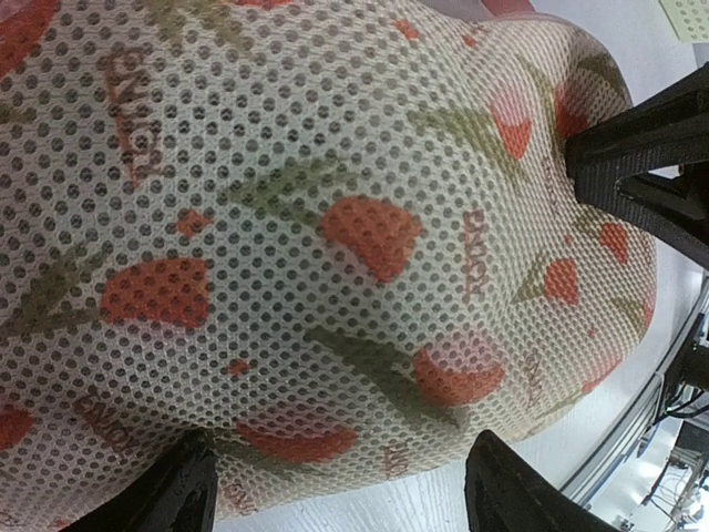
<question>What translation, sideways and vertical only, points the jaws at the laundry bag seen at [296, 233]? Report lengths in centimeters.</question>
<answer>0.9 cm left and 6.0 cm up</answer>
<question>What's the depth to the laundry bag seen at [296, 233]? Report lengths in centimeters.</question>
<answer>7.6 cm</answer>
